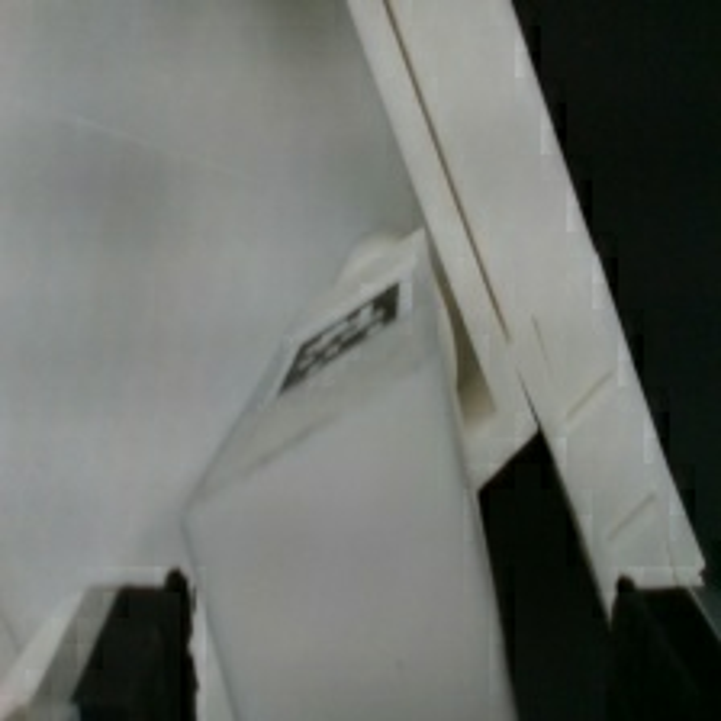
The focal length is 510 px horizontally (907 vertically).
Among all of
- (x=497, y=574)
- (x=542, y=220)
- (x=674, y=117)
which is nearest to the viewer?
(x=542, y=220)

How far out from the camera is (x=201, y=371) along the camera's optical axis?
149 millimetres

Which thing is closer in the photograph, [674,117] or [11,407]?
[674,117]

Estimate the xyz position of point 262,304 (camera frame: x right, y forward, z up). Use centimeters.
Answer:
(-2.9, 14.4, 0.8)

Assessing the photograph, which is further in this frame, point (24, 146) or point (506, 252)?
point (24, 146)

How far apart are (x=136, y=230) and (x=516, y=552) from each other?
0.400ft

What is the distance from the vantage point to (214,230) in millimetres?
142

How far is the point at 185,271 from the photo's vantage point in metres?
0.14

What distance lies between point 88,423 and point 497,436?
0.12 meters

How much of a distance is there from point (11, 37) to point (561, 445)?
15.6 centimetres

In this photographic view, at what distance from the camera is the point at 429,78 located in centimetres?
10.7

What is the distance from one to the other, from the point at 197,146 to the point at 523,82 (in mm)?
85

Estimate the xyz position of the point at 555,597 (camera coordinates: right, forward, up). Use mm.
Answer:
(57, 153, -41)

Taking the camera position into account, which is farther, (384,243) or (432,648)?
(384,243)

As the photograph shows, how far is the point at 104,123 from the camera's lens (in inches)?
5.53

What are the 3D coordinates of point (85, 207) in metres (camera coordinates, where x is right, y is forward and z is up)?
(-0.079, 0.144, 0.023)

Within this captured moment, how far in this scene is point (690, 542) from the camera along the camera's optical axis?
0.12 m

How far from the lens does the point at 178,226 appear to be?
14.3 centimetres

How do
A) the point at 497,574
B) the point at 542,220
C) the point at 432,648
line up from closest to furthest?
the point at 432,648, the point at 542,220, the point at 497,574

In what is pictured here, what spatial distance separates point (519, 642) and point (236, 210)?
0.11m

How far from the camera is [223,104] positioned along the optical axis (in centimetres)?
13.7

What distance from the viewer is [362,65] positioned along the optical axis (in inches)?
5.23
